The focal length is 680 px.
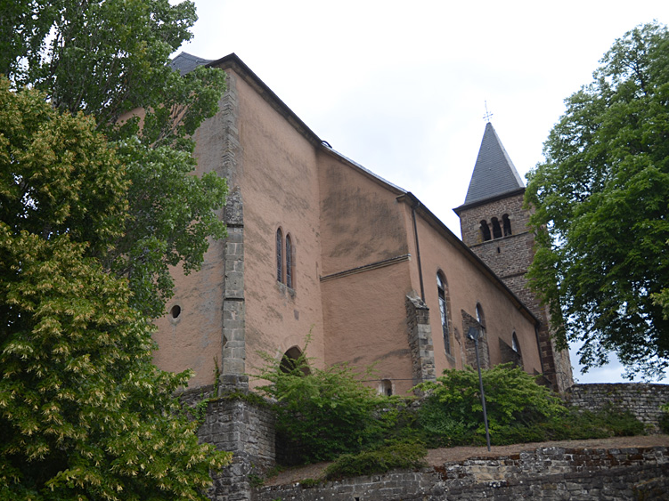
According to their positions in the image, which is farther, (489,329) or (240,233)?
(489,329)

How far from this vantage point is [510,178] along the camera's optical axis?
44371mm

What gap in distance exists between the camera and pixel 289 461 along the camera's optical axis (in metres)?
17.8

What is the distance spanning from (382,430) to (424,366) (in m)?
4.12

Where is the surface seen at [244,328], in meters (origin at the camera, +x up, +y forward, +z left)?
(-2.14, 18.34, 2.45)

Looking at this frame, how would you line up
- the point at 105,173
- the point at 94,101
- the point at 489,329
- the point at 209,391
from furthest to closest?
1. the point at 489,329
2. the point at 209,391
3. the point at 94,101
4. the point at 105,173

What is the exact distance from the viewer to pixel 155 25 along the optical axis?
15031mm

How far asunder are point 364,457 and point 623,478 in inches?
212

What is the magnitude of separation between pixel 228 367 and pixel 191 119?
6.53 meters

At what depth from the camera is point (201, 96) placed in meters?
15.1

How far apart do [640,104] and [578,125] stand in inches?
118

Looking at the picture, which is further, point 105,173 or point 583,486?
point 583,486

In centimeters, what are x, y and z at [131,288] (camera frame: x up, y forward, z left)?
(-75, 1309, 396)

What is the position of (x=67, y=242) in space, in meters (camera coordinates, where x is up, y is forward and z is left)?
(0.12, 10.20, 4.07)

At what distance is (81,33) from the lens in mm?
13547

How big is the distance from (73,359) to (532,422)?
12.5 m

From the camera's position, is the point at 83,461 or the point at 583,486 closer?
the point at 83,461

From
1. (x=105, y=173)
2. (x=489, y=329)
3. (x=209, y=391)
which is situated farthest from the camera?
(x=489, y=329)

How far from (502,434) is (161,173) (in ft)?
34.1

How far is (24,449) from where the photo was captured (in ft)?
29.0

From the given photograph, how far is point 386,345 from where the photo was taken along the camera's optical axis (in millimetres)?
22446

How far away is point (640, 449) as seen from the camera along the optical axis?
1417 centimetres

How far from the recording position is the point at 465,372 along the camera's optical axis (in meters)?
18.3
